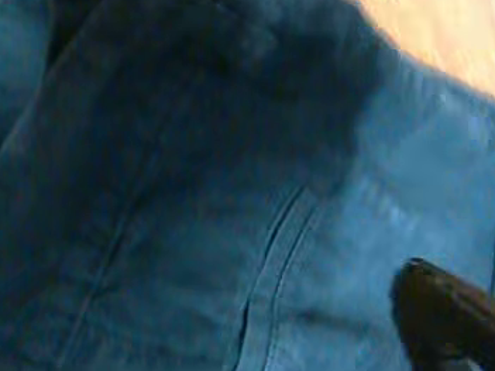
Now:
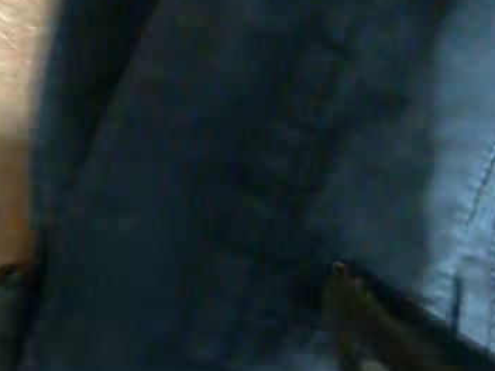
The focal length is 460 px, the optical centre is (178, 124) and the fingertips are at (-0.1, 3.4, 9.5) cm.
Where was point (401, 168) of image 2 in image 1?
[200, 222]
